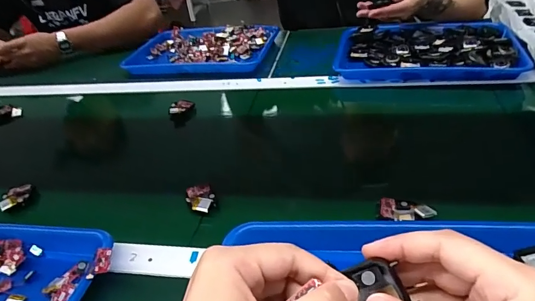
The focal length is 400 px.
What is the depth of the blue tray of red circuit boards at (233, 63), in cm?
94.4
